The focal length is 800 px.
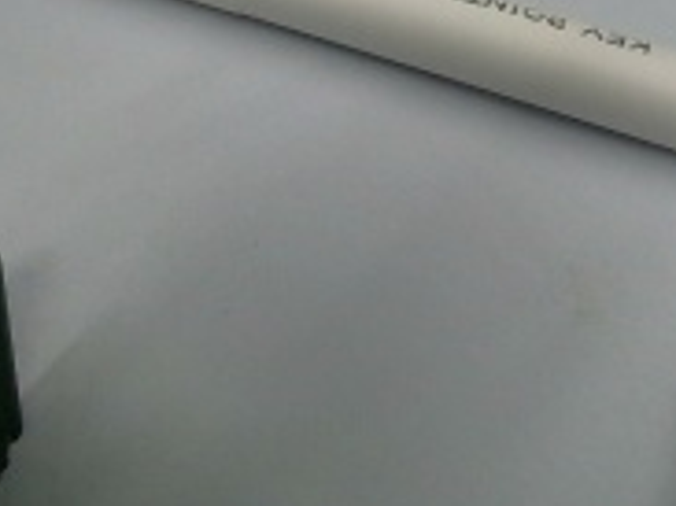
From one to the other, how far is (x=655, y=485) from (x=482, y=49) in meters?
0.061

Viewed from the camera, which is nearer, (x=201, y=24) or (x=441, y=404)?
(x=441, y=404)

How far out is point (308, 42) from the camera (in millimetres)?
124

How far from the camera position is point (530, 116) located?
118 millimetres

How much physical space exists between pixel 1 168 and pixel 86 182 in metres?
0.013

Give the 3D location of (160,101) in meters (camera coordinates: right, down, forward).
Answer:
(-0.027, -0.023, 0.119)

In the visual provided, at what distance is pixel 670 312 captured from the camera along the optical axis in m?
0.106

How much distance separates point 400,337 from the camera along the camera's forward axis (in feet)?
0.343

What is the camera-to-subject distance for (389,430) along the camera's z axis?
0.100 m

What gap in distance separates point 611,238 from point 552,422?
0.091 feet

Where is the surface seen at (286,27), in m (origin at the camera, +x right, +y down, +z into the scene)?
(-0.008, -0.035, 0.125)

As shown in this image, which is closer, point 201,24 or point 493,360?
point 493,360

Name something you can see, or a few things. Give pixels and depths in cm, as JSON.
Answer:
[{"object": "pen", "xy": [585, 68], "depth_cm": 10.9}]

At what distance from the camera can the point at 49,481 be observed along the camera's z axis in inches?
3.82

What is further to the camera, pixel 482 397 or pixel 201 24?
pixel 201 24

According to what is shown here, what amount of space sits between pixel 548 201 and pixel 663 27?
3.8 centimetres

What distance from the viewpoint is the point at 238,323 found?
0.105m

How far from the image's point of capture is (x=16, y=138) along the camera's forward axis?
0.382 feet
